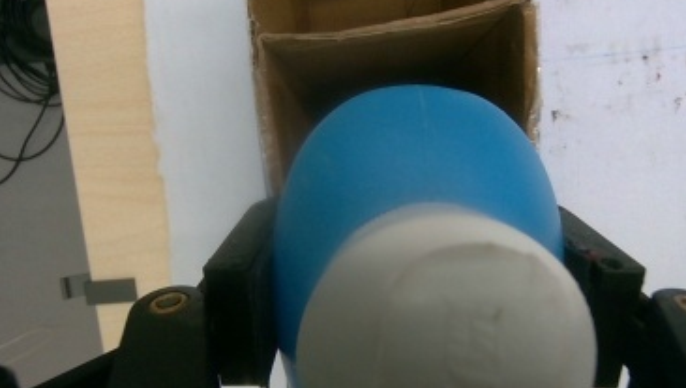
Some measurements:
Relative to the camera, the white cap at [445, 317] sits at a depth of 2 in.
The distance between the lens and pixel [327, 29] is 12 in.
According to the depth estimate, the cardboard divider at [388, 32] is 6 in from the camera.
